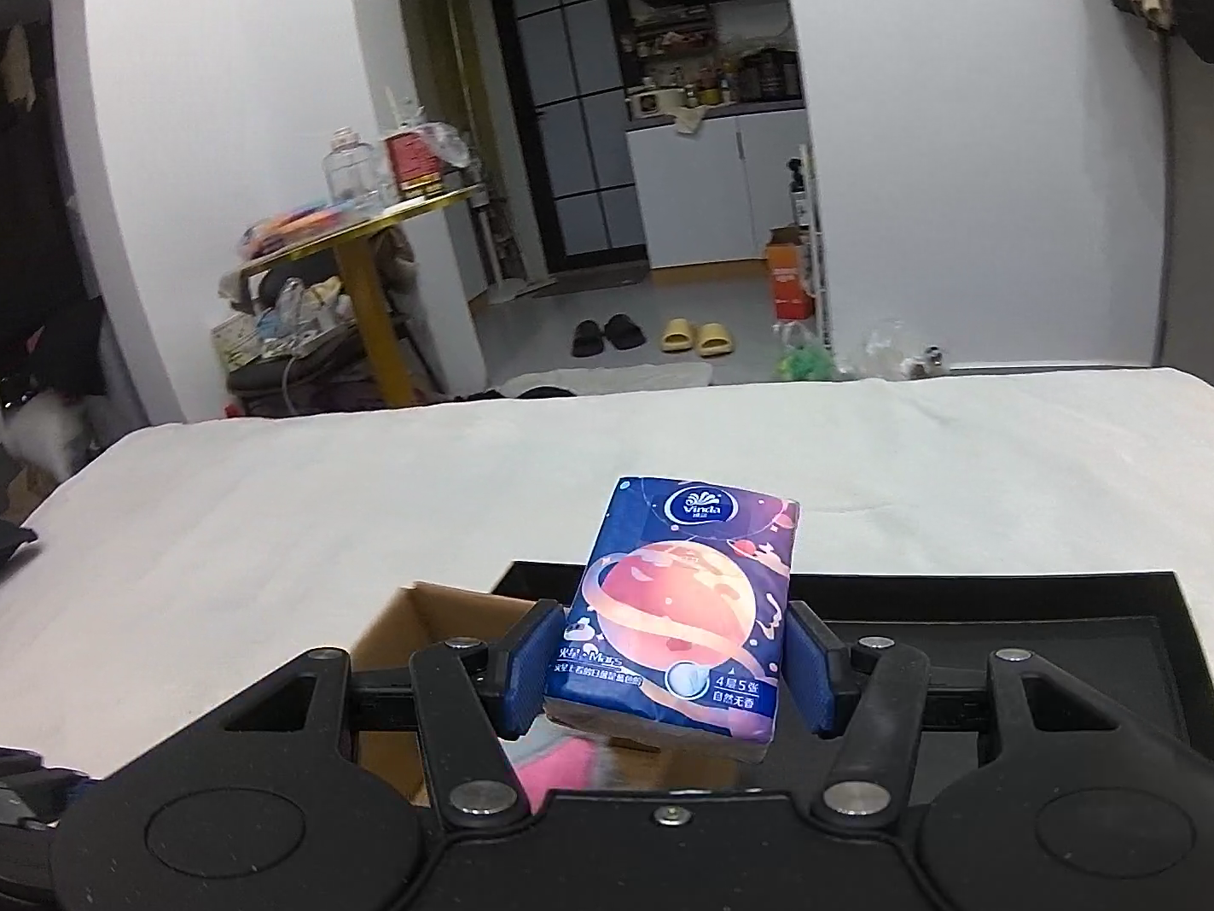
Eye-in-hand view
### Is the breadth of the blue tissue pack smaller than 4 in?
Yes.

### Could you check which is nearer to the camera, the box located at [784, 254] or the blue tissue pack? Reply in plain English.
Between the blue tissue pack and the box located at [784, 254], the nearer to the camera turns out to be the blue tissue pack.

